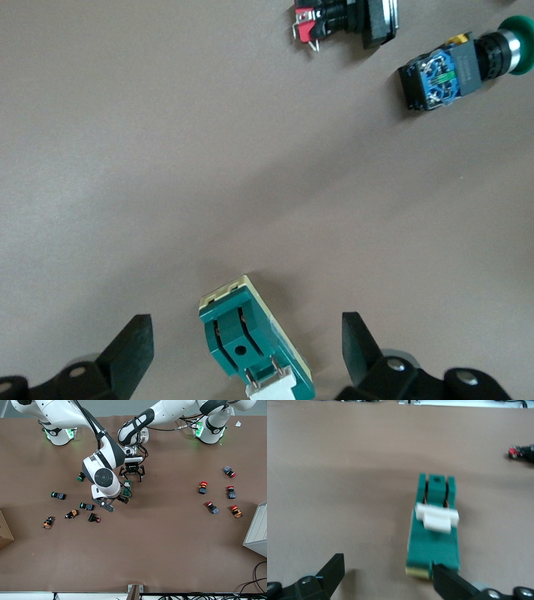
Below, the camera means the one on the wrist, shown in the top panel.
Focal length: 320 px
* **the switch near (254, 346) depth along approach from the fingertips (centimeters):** 6.5
